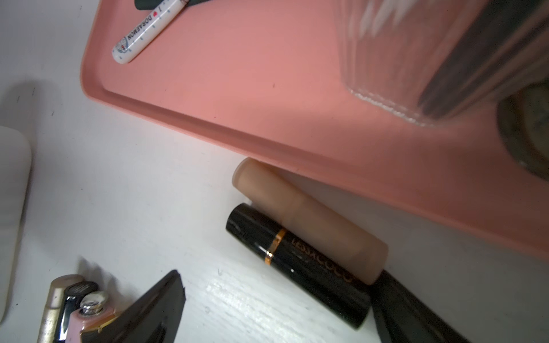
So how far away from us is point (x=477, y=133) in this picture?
86 millimeters
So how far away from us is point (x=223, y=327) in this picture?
124 millimeters
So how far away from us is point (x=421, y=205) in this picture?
89 millimeters
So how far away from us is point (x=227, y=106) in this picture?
133 millimeters
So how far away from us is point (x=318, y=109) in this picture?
112 millimeters
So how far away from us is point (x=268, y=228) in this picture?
101 millimeters
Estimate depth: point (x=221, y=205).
132 millimeters
